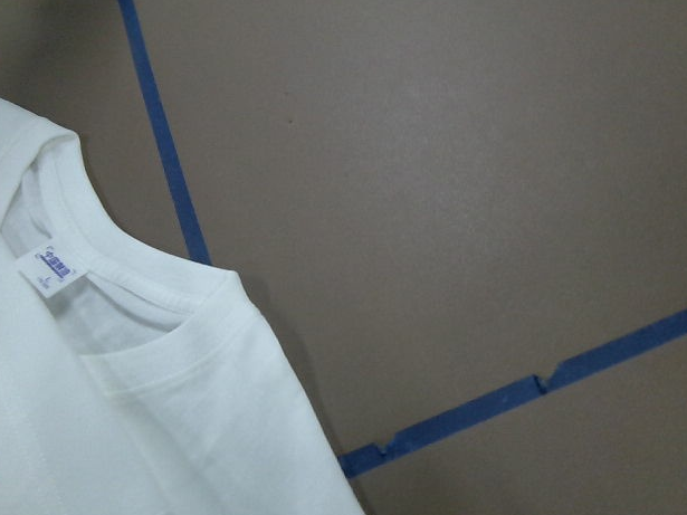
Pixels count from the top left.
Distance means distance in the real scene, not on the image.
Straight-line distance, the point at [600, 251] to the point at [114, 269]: 9.7 inches.
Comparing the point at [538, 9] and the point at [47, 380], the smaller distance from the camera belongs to the point at [47, 380].
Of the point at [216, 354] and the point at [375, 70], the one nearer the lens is the point at [216, 354].
